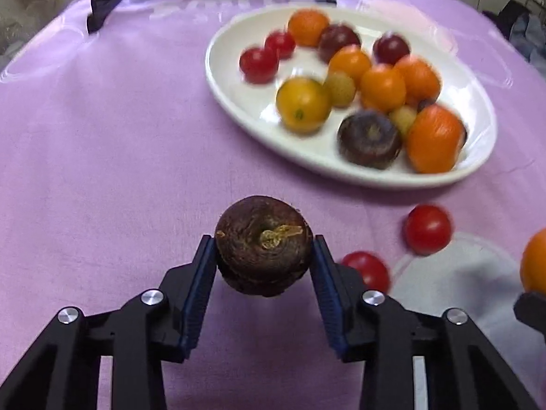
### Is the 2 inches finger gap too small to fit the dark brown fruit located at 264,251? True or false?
false

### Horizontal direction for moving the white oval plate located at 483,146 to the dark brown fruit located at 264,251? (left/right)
left

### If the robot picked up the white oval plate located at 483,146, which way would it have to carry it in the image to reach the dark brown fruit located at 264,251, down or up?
down

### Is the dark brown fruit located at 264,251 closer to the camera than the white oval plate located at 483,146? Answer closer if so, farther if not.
closer

